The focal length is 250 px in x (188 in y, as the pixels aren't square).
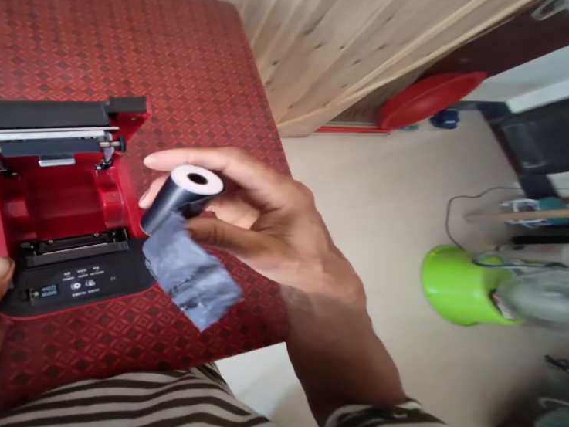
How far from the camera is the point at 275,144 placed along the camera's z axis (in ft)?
1.434

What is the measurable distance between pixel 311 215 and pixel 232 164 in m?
0.056

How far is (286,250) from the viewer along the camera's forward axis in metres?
0.160

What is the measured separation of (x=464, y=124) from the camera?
2.933 meters

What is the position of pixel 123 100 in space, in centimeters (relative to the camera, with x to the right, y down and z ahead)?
(-8.1, -8.7, 11.9)

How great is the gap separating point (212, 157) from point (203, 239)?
0.193 feet

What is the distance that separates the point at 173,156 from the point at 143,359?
28.2 cm

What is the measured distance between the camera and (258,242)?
15.1 centimetres

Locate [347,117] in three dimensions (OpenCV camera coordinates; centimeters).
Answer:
(33.3, -77.1, 189.8)

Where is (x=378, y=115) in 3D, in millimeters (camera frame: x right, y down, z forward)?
(501, -795, 2002)

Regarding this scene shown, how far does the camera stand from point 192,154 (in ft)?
0.424

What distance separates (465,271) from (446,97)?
1383 mm

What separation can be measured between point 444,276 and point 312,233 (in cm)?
233.2

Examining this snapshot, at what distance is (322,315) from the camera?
23.1 centimetres

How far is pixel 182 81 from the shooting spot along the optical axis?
0.344 meters

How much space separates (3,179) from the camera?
119 millimetres

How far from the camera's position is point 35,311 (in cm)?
11.0

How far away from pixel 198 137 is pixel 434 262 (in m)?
2.217
